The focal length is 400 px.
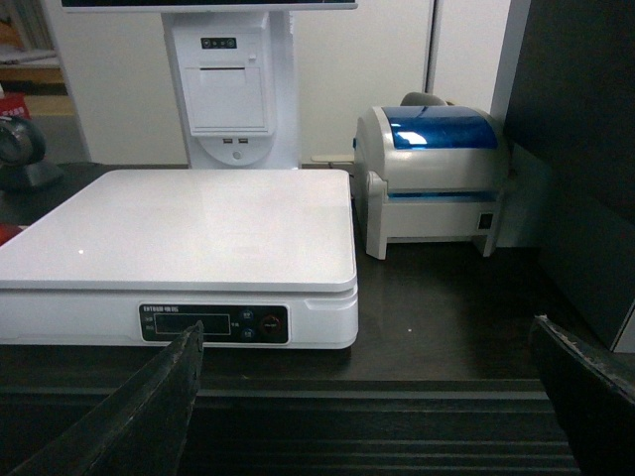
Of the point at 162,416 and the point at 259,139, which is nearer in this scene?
the point at 162,416

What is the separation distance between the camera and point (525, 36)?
1.422 feet

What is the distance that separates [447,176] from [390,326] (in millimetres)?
194

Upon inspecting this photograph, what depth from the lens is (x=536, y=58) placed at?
0.412 m

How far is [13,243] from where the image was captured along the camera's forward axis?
0.401m

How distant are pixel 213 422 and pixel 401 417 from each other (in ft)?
0.597

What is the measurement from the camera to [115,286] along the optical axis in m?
0.345

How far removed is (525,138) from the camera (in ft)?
1.453

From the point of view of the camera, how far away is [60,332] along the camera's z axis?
0.365m

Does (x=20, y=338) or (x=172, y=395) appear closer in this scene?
(x=172, y=395)

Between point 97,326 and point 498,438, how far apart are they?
1.316 ft

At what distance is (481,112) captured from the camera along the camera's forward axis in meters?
0.527

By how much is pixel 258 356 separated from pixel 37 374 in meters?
0.204

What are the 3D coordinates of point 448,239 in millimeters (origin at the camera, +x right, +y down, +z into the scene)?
(171, -10, 556)

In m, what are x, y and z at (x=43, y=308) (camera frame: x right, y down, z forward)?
(-0.253, 0.056, 0.355)

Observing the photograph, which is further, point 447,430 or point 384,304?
point 384,304

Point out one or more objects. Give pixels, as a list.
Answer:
- scale (190,228)

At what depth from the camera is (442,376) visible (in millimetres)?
369
